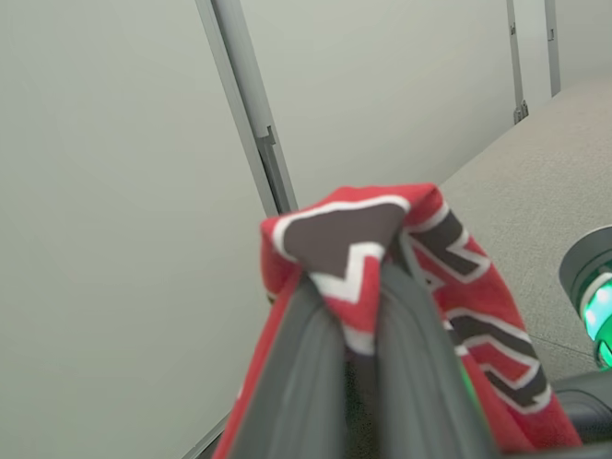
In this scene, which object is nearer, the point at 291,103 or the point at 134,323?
the point at 134,323

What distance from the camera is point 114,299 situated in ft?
2.23

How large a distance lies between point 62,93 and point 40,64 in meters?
0.04

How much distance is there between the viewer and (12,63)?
1.780ft

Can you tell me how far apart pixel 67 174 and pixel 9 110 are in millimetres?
97

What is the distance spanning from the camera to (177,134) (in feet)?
2.26

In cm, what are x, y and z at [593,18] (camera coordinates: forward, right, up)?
(101.5, 73.8, 54.0)

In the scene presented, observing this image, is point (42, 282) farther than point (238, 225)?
No

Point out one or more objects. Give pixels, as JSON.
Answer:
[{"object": "pinched fabric", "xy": [353, 226]}]

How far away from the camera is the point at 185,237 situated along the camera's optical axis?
2.399ft

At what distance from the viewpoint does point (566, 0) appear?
103.4 centimetres

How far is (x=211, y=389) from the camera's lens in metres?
0.81

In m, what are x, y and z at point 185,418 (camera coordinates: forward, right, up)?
(0.791, -0.187, -0.300)

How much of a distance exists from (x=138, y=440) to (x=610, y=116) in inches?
39.25

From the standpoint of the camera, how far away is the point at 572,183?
608 millimetres

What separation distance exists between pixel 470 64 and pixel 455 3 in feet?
0.58

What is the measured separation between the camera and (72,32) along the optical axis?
0.57 meters

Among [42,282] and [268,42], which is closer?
[42,282]
